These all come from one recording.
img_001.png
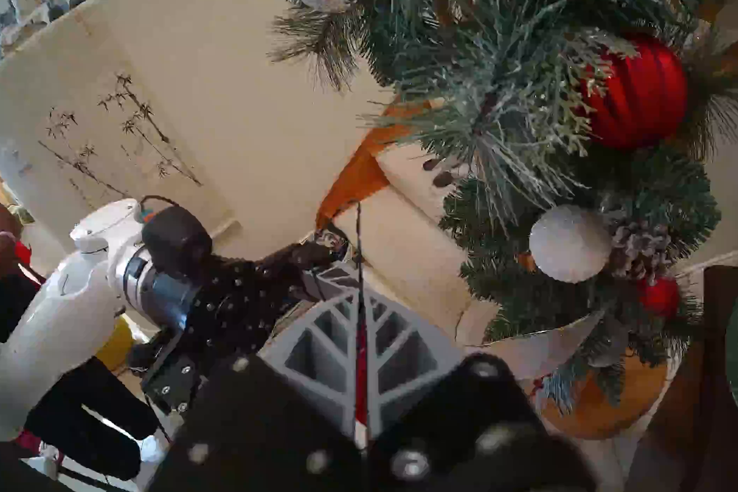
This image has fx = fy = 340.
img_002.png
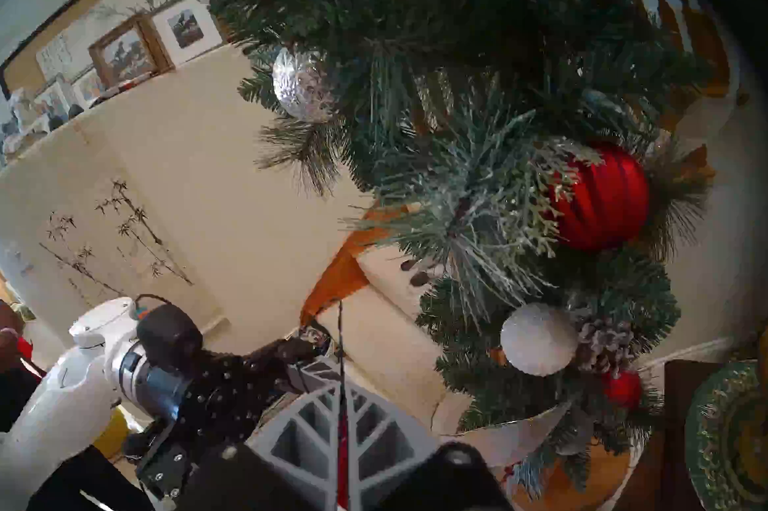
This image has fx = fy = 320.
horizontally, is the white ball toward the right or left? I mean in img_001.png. right
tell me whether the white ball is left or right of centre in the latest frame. right
